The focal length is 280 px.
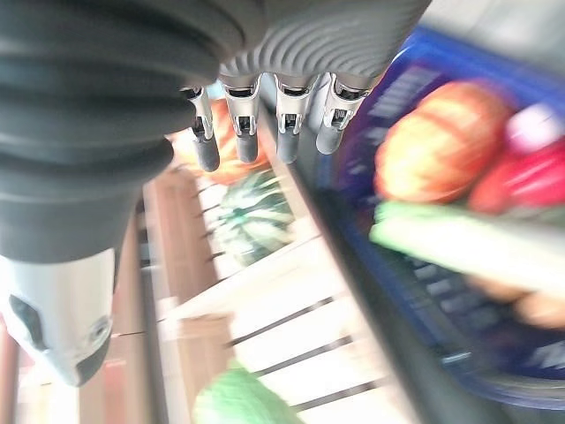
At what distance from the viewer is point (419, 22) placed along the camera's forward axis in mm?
388

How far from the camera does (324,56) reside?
0.082m

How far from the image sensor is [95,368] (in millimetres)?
86

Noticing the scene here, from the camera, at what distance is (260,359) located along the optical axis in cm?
63.2

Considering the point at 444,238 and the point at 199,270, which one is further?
the point at 199,270

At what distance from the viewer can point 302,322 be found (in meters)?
0.601

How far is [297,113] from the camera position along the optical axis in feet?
0.503

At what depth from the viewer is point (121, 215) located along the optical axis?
66 millimetres

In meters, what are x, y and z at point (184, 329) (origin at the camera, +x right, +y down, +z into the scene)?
(-0.181, 0.222, 0.604)

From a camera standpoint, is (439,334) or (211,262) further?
(211,262)

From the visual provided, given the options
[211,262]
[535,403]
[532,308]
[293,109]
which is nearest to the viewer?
[293,109]

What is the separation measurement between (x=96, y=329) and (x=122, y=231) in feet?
0.099

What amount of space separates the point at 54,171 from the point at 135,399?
24.13 inches

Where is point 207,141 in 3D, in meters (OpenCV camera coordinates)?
(-0.038, -0.051, 0.172)

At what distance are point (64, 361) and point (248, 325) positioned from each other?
626mm

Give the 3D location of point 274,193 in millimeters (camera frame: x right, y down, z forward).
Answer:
(10, -66, 563)

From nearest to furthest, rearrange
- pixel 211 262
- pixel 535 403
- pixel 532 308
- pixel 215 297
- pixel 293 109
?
pixel 293 109 → pixel 535 403 → pixel 532 308 → pixel 215 297 → pixel 211 262

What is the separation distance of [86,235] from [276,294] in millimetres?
611

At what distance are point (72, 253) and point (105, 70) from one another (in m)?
0.038

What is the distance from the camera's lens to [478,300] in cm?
45.3

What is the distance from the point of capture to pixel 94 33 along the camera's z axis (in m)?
0.041

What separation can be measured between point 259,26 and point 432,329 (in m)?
0.490
